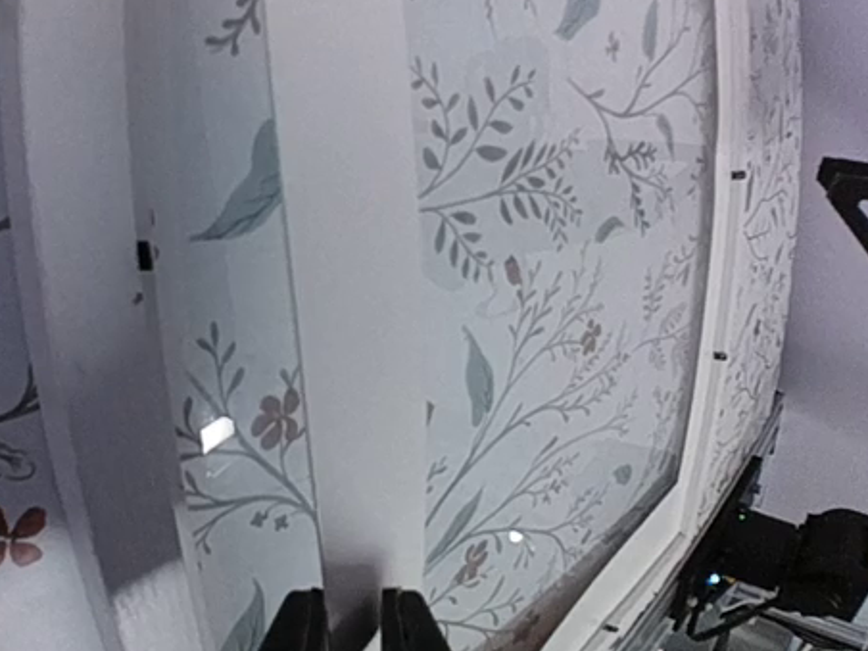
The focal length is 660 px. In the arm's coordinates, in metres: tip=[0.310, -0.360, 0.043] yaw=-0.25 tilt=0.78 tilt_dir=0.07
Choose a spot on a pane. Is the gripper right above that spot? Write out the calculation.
Pane: pixel (196, 121)
Spot straight below the gripper: (328, 598)
Offset right in the image: about 0.002 m
Offset up in the image: about 0.075 m
Image right, in the arm's axes = (cos(yaw), sin(yaw)) = (cos(-0.25), sin(-0.25)) = (0.969, -0.247)
Image up, in the arm's axes = (-sin(yaw), cos(yaw)) = (0.247, 0.969)
Move = offset right * image right + offset up * image up = 0.002 * (0.969, -0.247) + 0.075 * (0.247, 0.969) = (0.020, 0.072) m
Target = tip + move = (0.310, -0.360) + (0.020, 0.072) = (0.330, -0.288) m
Length of the move = sqrt(0.020^2 + 0.072^2) = 0.075 m
Lined up (within 0.02 m)? 0.075 >= 0.02, so no
